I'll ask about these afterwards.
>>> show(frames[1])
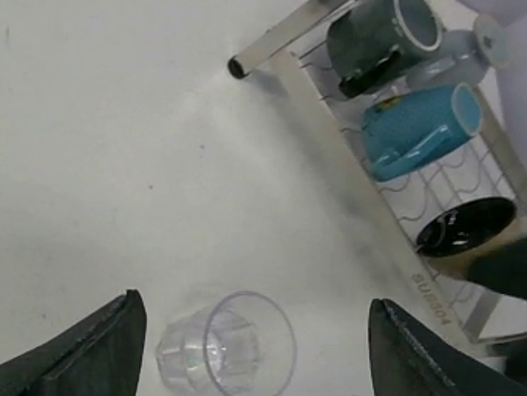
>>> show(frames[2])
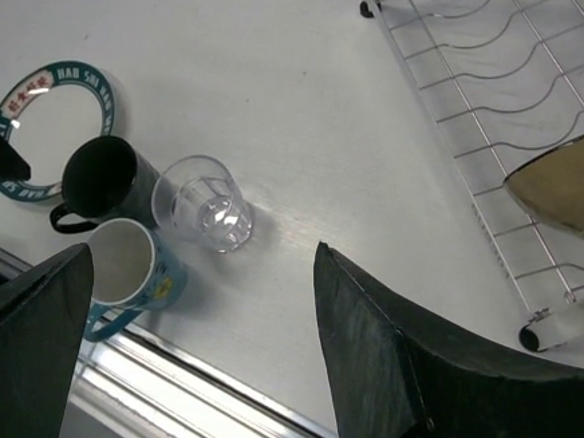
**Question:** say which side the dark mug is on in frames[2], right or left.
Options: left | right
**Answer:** left

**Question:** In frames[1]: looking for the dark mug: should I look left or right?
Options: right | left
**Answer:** right

